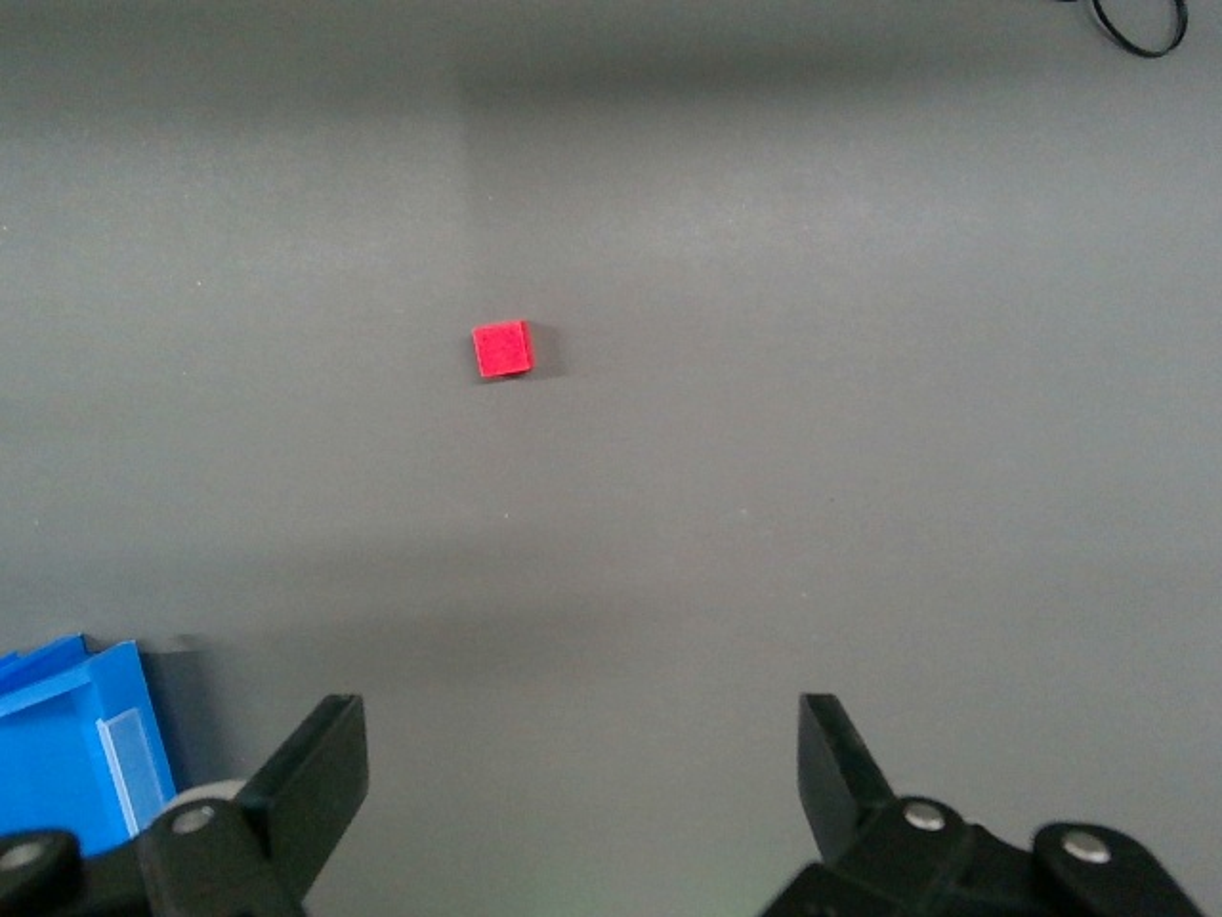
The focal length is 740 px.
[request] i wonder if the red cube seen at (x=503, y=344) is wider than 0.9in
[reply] Yep.
